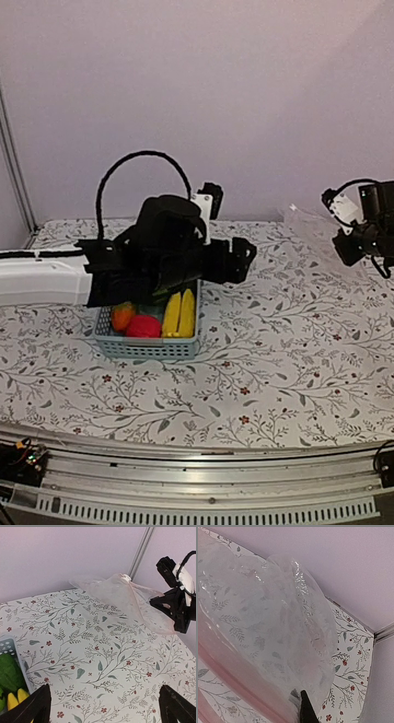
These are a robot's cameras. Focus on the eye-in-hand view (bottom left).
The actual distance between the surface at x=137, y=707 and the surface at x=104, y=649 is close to 19.7 centimetres.
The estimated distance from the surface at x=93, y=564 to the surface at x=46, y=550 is 22.1 centimetres.
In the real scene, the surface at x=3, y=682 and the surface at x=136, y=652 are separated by 38.8 centimetres, point to point.
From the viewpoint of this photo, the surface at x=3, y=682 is 23.1 centimetres away.
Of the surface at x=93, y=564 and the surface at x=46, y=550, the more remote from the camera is the surface at x=93, y=564.
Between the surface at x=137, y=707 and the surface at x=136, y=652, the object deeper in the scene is the surface at x=136, y=652.
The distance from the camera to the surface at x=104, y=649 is 41.9 centimetres.
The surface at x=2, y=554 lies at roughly 33.4 centimetres from the camera.
